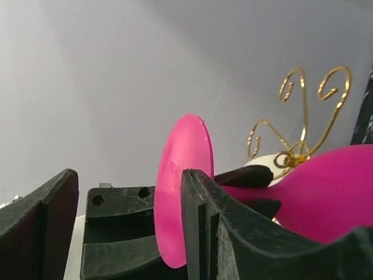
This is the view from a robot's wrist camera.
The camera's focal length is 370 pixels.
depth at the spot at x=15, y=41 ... 761 millimetres.
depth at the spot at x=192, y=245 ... 119 millimetres.
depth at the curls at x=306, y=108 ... 894 millimetres.
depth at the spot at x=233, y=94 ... 864 millimetres.
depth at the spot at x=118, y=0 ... 800 millimetres.
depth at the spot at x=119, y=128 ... 816 millimetres.
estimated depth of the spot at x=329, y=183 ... 194 millimetres.
